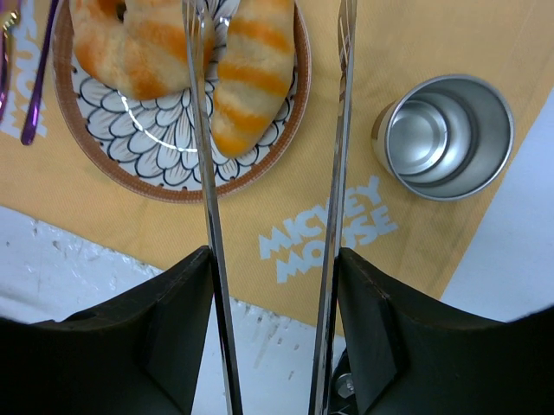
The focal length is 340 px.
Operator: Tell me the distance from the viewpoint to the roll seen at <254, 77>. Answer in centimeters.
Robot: about 23.2 cm
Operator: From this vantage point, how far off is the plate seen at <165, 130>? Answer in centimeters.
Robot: about 29.7 cm
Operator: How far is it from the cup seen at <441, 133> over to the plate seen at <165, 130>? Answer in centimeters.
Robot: about 23.6 cm
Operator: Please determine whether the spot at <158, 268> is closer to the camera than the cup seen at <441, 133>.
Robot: no
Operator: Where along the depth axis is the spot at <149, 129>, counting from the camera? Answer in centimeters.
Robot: about 29.7 cm
